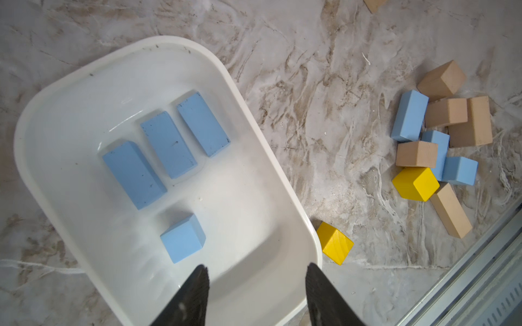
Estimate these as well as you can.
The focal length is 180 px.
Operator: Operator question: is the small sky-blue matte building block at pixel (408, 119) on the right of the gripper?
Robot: Yes.
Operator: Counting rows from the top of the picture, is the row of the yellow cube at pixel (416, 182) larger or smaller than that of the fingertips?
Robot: Smaller.
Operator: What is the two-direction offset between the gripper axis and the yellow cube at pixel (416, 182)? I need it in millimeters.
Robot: Right: 194 mm, down: 29 mm.
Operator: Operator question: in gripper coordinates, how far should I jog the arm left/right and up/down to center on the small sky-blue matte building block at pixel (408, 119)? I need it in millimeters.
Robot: Right: 197 mm, up: 33 mm.
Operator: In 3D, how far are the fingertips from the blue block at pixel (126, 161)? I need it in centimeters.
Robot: Roughly 16.7 cm.
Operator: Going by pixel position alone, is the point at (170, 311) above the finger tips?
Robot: No.
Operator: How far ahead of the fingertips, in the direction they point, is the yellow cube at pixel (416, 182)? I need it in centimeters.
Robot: Roughly 13.0 cm.
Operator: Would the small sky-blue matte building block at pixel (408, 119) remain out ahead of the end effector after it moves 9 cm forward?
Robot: Yes.
